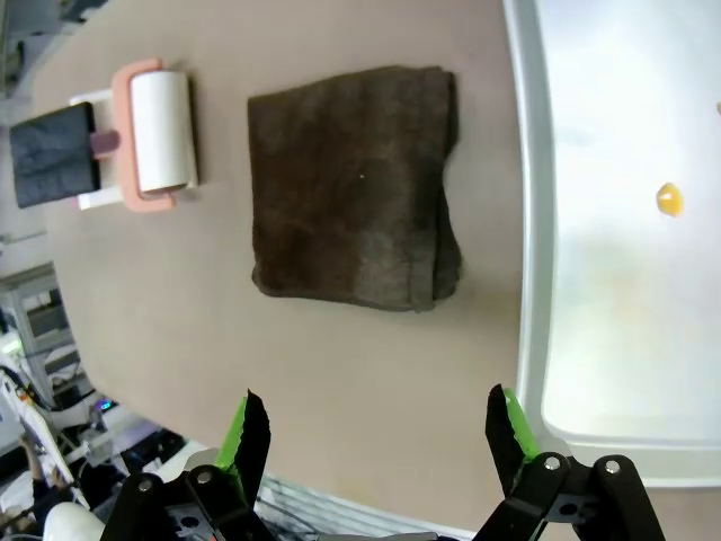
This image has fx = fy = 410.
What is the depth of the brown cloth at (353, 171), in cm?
28.3
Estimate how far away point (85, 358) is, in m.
0.636
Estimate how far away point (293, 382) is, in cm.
37.1
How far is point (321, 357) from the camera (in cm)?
34.4
